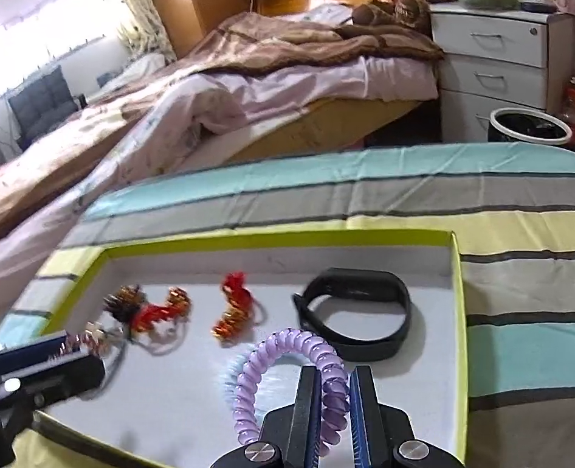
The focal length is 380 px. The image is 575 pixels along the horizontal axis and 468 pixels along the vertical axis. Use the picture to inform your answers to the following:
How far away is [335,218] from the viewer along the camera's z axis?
11.36 inches

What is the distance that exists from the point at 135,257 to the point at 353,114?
2.823ft

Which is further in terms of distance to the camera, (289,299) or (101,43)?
(101,43)

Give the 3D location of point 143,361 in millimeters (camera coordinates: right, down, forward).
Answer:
(-96, 80, 223)

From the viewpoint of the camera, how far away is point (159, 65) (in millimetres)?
2382

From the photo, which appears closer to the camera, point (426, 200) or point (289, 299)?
point (289, 299)

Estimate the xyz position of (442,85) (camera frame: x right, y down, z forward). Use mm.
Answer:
(510, -524, 1133)

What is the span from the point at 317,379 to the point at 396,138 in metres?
1.301

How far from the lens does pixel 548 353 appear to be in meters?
0.149

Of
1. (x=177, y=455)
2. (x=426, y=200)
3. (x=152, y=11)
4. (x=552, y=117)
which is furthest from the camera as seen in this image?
(x=152, y=11)

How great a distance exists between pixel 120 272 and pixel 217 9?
2.307m

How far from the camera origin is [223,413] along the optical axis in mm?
179

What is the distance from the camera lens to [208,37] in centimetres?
200.1

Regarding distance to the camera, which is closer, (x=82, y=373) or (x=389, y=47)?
(x=82, y=373)

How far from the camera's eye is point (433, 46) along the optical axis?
1.054m

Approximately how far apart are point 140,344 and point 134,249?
0.279ft

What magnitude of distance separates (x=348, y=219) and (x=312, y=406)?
0.202m

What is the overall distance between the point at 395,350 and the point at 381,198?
0.483ft

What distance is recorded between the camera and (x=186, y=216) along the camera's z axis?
358 millimetres

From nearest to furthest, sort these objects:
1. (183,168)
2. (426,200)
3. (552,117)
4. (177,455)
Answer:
(177,455) → (426,200) → (183,168) → (552,117)

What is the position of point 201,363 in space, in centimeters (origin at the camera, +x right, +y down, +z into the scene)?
(-5.3, 7.5, 20.9)

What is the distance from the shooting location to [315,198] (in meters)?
0.317

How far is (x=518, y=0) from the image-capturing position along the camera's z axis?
80.0cm
